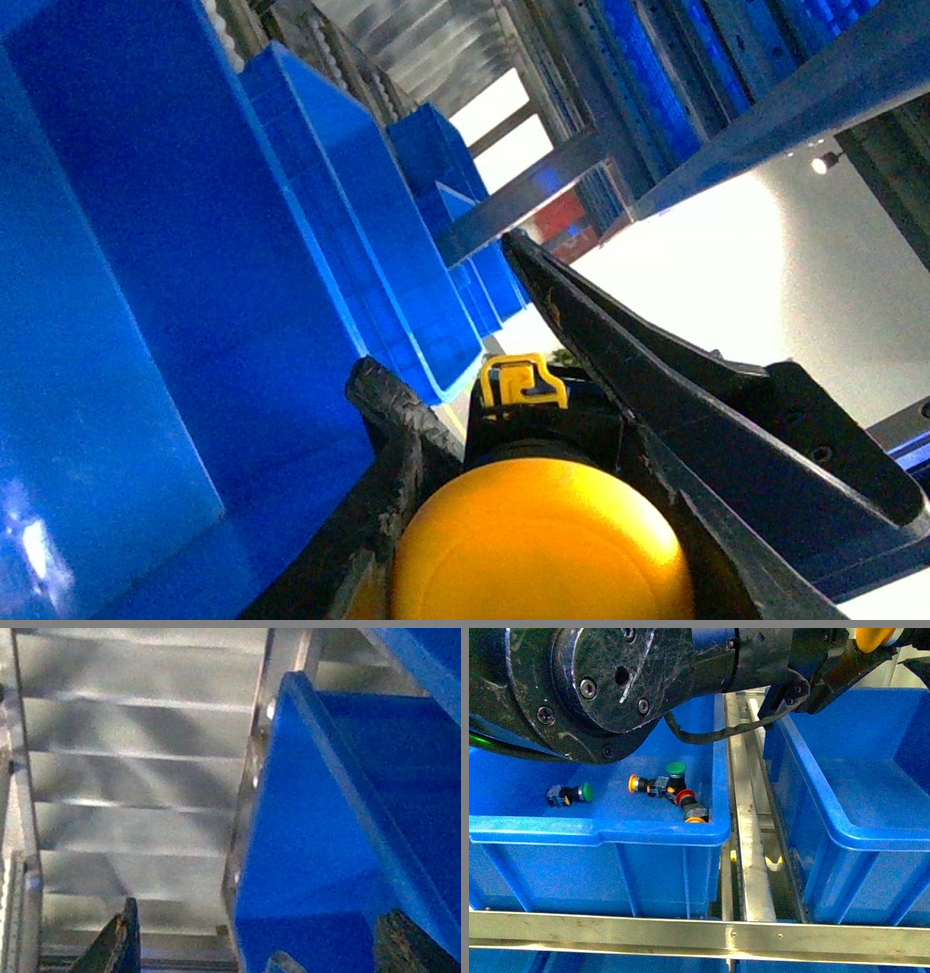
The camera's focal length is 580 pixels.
1. Estimate the camera's range to pixel (148, 651). [mm]
1008
2. What's the difference between how far pixel (205, 641) is and how far pixel (380, 841) is from the camera? [mm]
675
3. Give me the depth of pixel (53, 853). [mm]
1257
4. Which is closer: pixel (123, 946), pixel (48, 705)?
pixel (123, 946)
5. Tell me the distance from the camera to pixel (50, 785). [mm]
1146
6. If I drew a straight line from pixel (50, 785) to pixel (48, 705), how long would it be? [mm]
180
7. Now find how far pixel (380, 841) is from pixel (205, 641). [mm]
751
